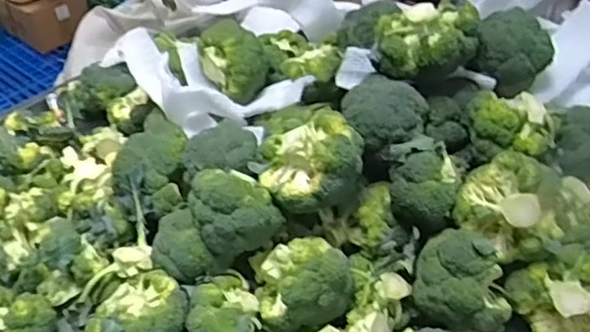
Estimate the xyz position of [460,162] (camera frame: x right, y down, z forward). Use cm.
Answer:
(24.1, -0.4, 86.2)

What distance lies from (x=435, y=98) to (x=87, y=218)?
54.6 cm

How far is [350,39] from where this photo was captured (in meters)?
0.970

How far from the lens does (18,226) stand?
33.28 inches

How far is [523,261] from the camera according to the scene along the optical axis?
756 mm

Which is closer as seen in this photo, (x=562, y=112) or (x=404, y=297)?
(x=404, y=297)

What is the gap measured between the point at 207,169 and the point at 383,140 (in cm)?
25.6

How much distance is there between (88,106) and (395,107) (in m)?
0.637

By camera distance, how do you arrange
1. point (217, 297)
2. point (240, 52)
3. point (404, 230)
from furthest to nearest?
point (240, 52) > point (404, 230) > point (217, 297)

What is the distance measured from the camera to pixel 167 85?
90.0cm

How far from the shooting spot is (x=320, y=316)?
678mm

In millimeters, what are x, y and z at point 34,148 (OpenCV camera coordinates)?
(-454, -31, 982)

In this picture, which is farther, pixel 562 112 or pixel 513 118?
pixel 562 112

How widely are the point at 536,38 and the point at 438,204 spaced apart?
0.314 meters

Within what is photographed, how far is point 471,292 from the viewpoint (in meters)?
0.697

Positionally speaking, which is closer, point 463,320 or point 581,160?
point 463,320

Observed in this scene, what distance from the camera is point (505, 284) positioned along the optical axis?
2.552 ft

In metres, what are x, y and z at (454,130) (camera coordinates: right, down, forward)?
(0.233, -0.051, 0.866)

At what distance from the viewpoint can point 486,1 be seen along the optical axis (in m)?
1.060

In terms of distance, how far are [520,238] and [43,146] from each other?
79.0 centimetres

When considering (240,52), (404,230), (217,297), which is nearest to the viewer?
(217,297)

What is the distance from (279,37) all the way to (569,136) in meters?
0.648

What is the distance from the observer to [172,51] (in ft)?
3.284
